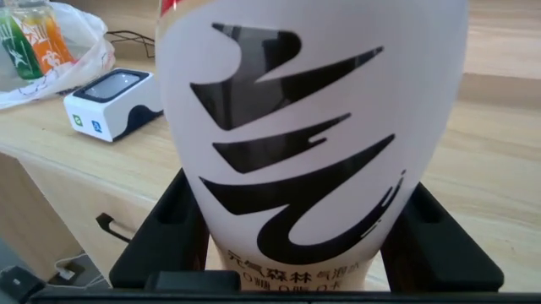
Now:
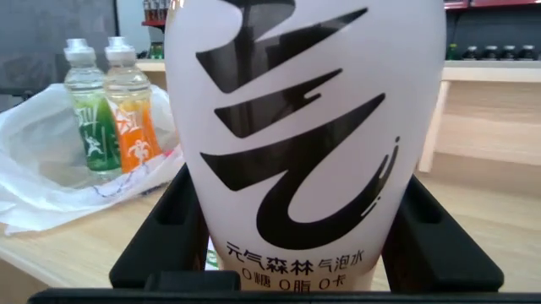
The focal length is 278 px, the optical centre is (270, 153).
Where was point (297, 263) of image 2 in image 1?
moved
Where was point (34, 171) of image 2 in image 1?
out of view
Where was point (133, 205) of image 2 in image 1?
[52, 102]
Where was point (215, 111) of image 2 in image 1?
moved
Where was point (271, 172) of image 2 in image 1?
moved
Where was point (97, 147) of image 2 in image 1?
[21, 59]
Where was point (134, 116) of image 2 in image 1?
[38, 29]
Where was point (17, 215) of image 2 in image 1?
out of view
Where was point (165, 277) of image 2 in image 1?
on the gripper
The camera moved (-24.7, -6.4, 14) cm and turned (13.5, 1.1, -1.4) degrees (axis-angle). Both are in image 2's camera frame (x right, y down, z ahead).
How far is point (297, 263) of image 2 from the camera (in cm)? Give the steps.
Match in image 1: it moved, so can't triangulate
Depth by eye ≈ 7.6 cm
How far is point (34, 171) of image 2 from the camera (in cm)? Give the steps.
Match in image 1: out of view, so can't triangulate
Depth by eye ≈ 44.1 cm
